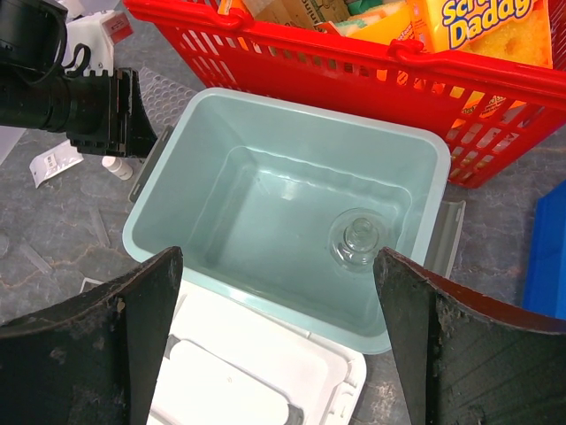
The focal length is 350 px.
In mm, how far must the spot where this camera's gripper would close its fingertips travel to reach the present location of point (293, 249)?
318

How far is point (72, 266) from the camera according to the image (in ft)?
1.73

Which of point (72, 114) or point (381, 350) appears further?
point (72, 114)

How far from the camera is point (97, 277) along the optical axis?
1.682ft

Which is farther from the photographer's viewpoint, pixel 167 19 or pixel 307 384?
pixel 307 384

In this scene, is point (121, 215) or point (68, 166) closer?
point (121, 215)

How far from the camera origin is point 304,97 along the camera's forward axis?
39.4 centimetres

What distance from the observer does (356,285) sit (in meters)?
0.43

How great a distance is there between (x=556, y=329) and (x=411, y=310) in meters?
0.05

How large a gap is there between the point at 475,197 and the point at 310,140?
0.752ft

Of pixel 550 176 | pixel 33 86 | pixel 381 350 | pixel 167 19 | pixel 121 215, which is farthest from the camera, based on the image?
pixel 121 215

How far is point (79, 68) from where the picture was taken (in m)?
0.37

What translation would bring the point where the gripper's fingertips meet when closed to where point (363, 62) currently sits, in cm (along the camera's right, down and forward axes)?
(6.8, -14.1, 13.1)

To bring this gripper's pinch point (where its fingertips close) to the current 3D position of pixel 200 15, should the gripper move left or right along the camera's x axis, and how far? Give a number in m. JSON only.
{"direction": "left", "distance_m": 0.071}

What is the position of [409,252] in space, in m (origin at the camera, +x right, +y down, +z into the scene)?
(0.115, 0.035, 0.311)

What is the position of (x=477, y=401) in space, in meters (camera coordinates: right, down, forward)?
(0.043, 0.041, 0.075)

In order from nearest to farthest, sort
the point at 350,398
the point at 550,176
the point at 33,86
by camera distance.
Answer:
the point at 33,86 < the point at 350,398 < the point at 550,176

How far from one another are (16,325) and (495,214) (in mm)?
488

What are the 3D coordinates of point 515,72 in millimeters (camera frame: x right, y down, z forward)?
(157, -95, 231)

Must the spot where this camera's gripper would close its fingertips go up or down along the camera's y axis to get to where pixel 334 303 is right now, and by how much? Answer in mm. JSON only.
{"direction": "down", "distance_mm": 94}

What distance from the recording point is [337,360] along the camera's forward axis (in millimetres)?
406

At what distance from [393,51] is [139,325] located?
0.827 feet

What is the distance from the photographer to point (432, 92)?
0.30m

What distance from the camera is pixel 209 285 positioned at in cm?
32.2

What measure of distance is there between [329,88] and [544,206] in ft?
0.96

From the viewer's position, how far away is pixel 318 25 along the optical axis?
1.119 feet

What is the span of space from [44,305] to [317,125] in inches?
18.86
